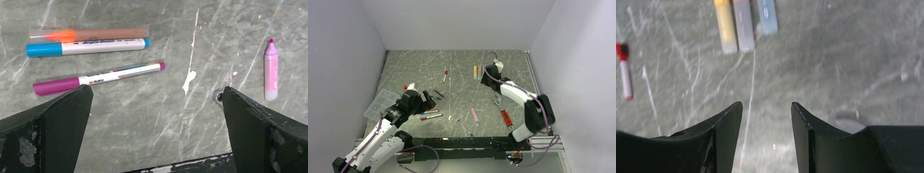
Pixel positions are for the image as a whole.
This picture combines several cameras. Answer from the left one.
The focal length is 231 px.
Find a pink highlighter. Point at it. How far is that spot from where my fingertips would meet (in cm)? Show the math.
Where the fingertips would meet: at (156, 90), depth ≈ 14.9 cm
Pink highlighter: at (271, 71), depth ≈ 36.9 cm
Ahead = object depth - fingertip depth = 36.9 - 14.9 = 22.0 cm
Right of the fingertips ≈ 17.6 cm
Down from the fingertips ≈ -0.5 cm
Total distance = √(ahead² + right² + down²) = √(22.0² + 17.6² + (-0.5)²) = 28.2 cm
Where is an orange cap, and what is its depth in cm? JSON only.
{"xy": [60, 34], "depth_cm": 21.9}
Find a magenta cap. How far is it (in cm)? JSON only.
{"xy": [55, 86], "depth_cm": 22.5}
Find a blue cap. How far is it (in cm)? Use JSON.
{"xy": [43, 49], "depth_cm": 21.3}
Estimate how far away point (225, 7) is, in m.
0.317
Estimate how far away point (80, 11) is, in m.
0.231
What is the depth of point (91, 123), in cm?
25.9
